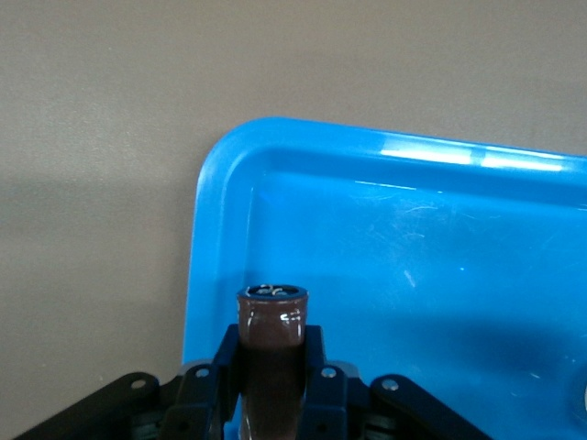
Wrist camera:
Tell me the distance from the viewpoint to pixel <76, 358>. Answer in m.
~0.199 meters
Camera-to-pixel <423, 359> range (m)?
~0.207 meters
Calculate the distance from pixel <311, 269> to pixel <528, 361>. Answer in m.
~0.143 meters
